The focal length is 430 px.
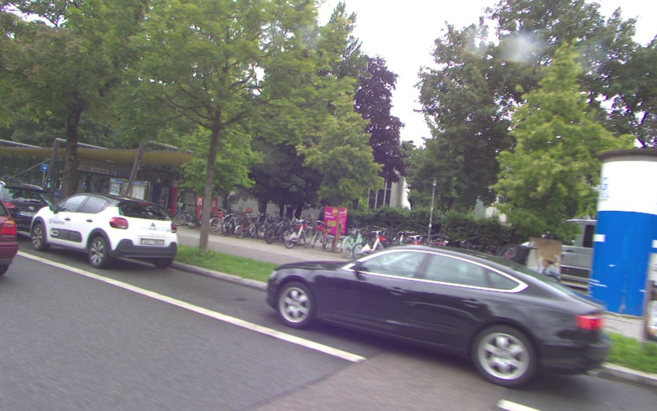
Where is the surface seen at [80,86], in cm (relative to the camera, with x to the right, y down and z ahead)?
(-795, -366, 1407)

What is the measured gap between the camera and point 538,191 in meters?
13.1

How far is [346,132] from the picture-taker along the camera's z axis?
1622cm

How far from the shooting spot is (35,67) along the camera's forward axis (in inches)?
472

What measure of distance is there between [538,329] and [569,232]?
392 inches

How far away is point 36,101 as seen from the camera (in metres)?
13.3

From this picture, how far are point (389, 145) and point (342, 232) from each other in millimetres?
28719

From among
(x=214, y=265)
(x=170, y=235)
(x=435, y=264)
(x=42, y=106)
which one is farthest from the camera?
(x=42, y=106)

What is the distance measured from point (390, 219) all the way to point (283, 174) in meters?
10.9

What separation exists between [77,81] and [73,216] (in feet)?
18.3

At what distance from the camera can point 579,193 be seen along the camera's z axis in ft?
42.1

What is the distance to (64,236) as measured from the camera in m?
9.46

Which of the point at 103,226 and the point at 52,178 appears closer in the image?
the point at 103,226

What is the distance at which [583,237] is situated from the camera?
45.8ft

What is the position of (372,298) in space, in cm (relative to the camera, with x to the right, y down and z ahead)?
(58, 116, 558)

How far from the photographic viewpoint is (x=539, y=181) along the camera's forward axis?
12331 mm

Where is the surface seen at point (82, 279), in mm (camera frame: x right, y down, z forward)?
(-4255, 1242, 7466)

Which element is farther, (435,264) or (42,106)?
(42,106)

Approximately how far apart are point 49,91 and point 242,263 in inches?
334

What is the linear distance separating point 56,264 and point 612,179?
12.6 metres

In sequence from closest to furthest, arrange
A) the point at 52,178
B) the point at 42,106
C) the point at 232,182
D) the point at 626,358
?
the point at 626,358, the point at 42,106, the point at 232,182, the point at 52,178

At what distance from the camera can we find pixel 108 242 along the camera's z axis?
864cm

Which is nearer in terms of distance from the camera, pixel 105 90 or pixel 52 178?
pixel 105 90
